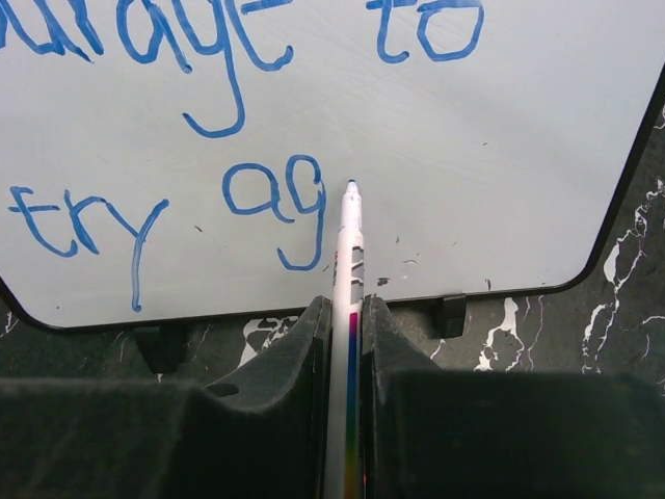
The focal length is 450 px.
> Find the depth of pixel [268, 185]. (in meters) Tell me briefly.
Maybe 0.195 m.
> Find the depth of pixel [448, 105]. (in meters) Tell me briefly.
Maybe 0.173 m.
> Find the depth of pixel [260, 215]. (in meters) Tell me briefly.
Maybe 0.205 m.
